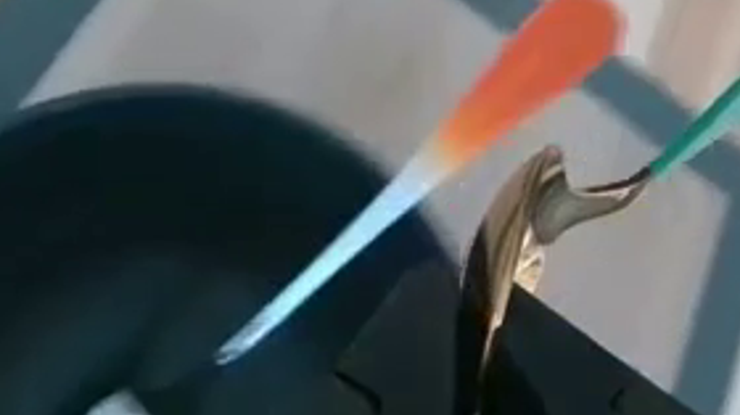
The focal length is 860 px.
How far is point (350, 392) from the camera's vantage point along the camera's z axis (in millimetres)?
72

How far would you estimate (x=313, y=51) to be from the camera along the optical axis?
0.289 meters

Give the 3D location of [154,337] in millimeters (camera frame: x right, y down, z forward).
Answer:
(-58, 35, 235)

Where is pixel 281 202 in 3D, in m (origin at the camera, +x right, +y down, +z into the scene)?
(-0.024, -0.002, 0.231)

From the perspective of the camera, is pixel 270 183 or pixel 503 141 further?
pixel 503 141

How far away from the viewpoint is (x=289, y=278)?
0.244m

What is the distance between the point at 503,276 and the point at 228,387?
16.0cm

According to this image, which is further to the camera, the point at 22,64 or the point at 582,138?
the point at 582,138

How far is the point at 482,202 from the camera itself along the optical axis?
0.305 m

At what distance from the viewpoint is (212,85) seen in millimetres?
274

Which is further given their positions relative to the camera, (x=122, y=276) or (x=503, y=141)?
(x=503, y=141)

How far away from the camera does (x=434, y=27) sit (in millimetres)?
311

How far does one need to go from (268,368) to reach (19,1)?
131 millimetres

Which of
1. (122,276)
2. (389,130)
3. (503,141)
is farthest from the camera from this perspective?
(503,141)

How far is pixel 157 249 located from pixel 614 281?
0.571 feet

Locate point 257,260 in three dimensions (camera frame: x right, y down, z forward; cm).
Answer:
(-3.1, 1.4, 23.8)

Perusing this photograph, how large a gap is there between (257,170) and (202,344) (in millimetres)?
52

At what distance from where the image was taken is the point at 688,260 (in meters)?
0.339

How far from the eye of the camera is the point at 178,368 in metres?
0.237

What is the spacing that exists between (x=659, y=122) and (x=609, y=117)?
0.026m

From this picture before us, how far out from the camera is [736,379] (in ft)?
1.106

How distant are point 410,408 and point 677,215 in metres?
0.298

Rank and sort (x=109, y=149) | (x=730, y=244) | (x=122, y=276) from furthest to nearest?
(x=730, y=244), (x=122, y=276), (x=109, y=149)
